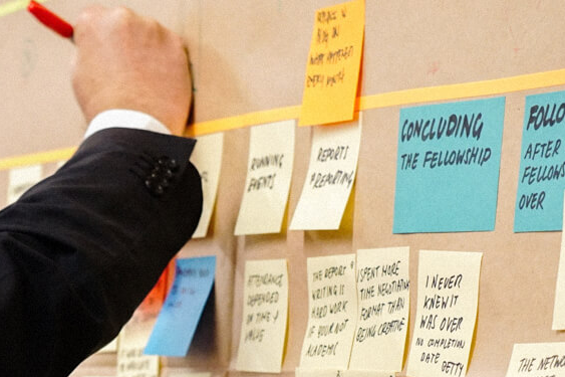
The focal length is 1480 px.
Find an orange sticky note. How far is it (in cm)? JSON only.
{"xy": [334, 63], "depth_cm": 90.3}
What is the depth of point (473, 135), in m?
0.84
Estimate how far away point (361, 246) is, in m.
0.89
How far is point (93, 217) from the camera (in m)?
0.84
